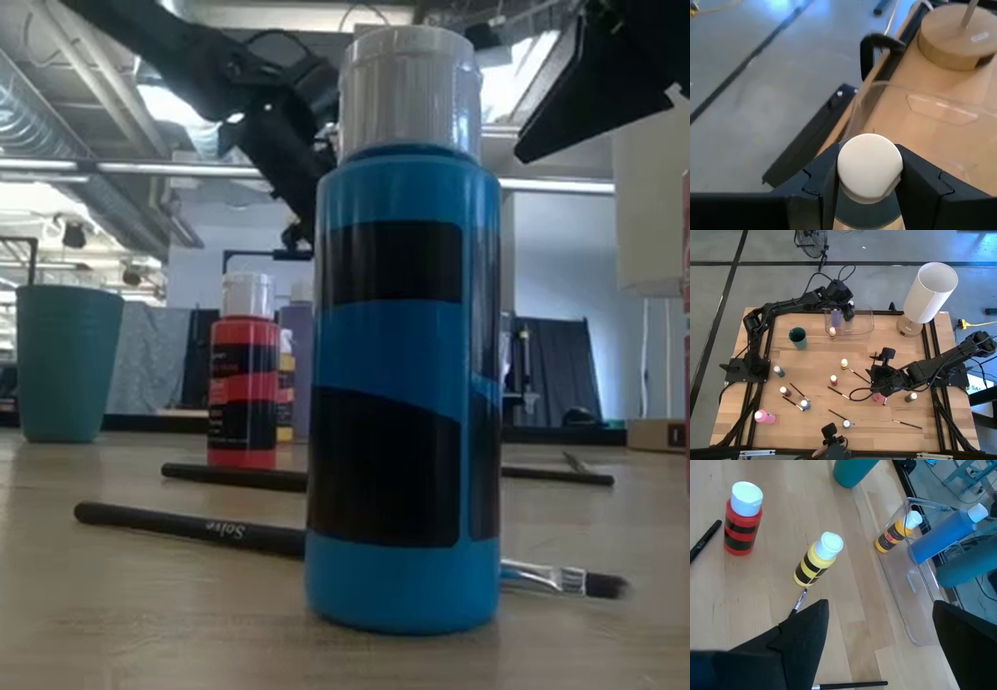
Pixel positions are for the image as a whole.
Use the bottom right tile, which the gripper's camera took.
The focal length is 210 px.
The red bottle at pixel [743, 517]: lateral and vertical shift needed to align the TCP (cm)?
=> Left: 13.3 centimetres, up: 3.5 centimetres
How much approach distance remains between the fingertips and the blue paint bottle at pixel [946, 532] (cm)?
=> 30.2 centimetres
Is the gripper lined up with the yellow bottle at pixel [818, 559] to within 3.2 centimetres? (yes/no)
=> No
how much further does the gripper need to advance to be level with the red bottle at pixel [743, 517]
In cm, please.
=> 12.2 centimetres
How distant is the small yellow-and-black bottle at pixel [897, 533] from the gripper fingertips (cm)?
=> 28.2 centimetres
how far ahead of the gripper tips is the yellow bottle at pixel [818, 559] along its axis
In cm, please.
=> 13.7 centimetres
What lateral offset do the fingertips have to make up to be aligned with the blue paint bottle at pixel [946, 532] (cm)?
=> Right: 14.6 centimetres
